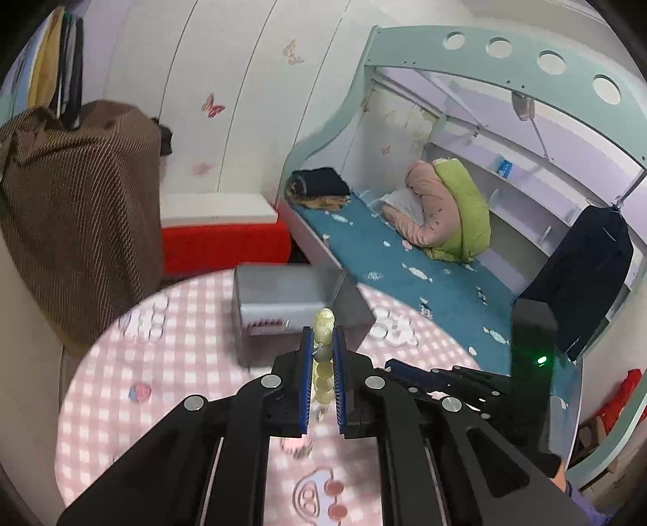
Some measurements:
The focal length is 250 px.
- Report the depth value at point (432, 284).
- approx. 110.6 cm
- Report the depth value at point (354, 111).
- approx. 133.5 cm
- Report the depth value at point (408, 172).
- approx. 147.9 cm
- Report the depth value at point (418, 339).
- approx. 35.6 cm
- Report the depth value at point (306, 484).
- approx. 16.0 cm
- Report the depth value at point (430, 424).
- approx. 6.3 cm
